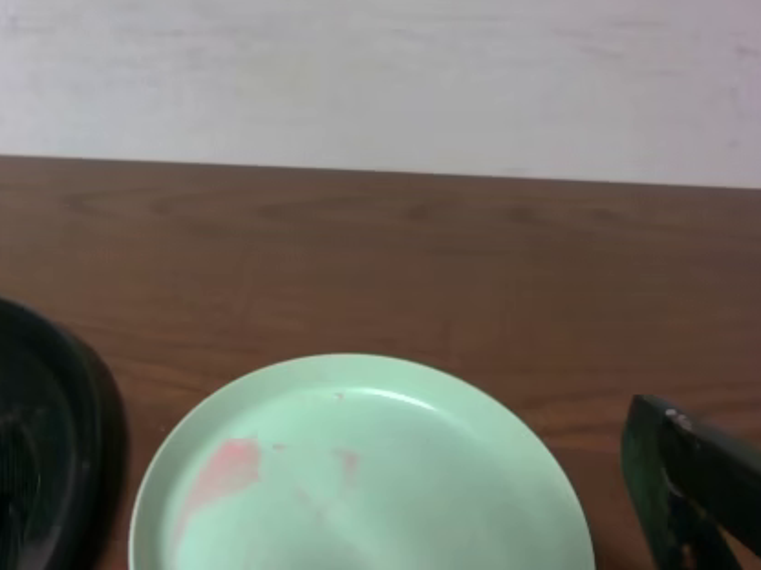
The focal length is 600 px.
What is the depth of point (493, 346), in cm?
37.7
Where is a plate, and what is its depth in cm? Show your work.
Position in the image: (346, 463)
Opposite edges: (152, 462), (555, 462)
Size in pixels = 555 − 152 = 403 px
Real size ≈ 18.3 cm
Depth = focal length × real size ÷ size in pixels = 600 × 18.3 ÷ 403 = 27.2 cm
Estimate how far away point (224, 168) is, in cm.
62.8
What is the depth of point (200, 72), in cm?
59.4
